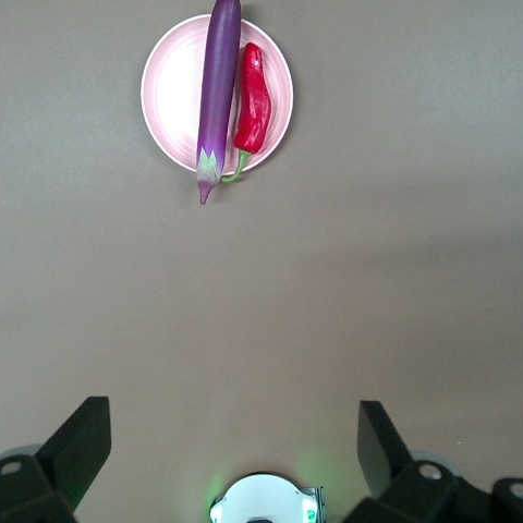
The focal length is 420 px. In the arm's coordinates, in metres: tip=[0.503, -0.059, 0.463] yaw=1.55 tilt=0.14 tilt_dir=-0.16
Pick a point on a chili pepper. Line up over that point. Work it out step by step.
Chili pepper: pixel (254, 114)
Spot straight below the gripper: (260, 238)
Error right in the image: about -0.002 m
Error up in the image: about 0.166 m
Image right, in the arm's axes = (cos(yaw), sin(yaw)) = (cos(1.55), sin(1.55)) = (0.021, 1.000)
Image up, in the arm's axes = (-sin(yaw), cos(yaw)) = (-1.000, 0.021)
Move = error right * image right + error up * image up = -0.002 * (0.021, 1.000) + 0.166 * (-1.000, 0.021) = (-0.166, 0.001) m
New position = tip + move = (0.503, -0.059) + (-0.166, 0.001) = (0.337, -0.058) m
Distance to move = sqrt((-0.166)^2 + 0.001^2) = 0.166 m
Lined up before the move (within 0.02 m)? 0.166 >= 0.02, so no
